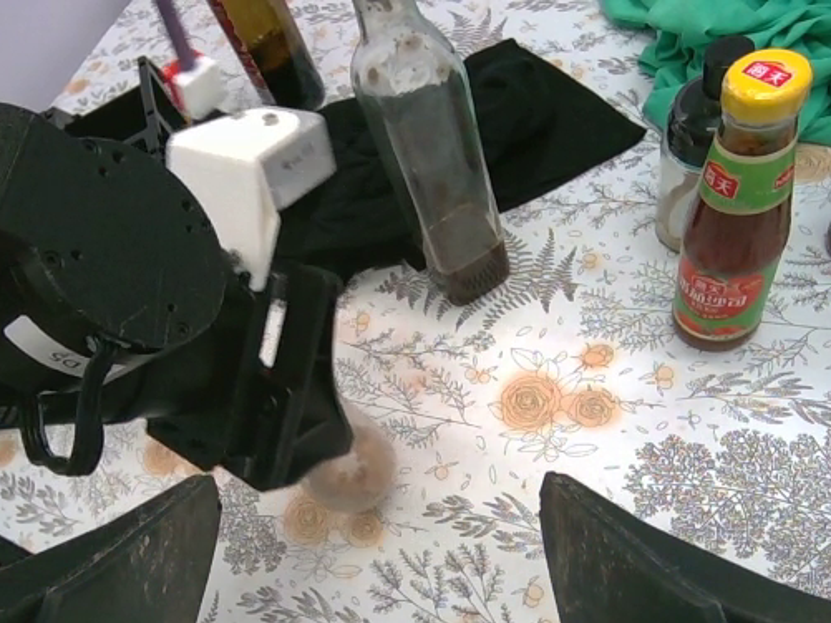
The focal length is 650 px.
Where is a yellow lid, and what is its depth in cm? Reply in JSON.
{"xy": [768, 83], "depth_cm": 26.7}
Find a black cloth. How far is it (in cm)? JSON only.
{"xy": [546, 128], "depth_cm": 52.7}
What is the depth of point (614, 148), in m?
0.515
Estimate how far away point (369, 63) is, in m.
0.337
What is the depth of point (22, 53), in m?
0.834
